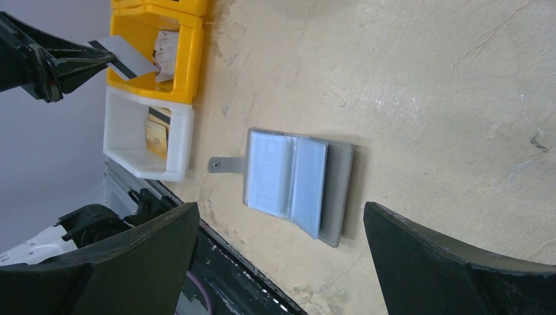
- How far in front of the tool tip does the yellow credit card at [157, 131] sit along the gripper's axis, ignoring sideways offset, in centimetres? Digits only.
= 30.6
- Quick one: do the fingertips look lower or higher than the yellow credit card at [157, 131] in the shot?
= lower
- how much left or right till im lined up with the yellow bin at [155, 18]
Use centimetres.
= 18.1 left
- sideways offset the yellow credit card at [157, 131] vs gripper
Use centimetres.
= 22.4 left
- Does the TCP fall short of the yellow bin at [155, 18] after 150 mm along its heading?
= yes
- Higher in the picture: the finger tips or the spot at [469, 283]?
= the finger tips
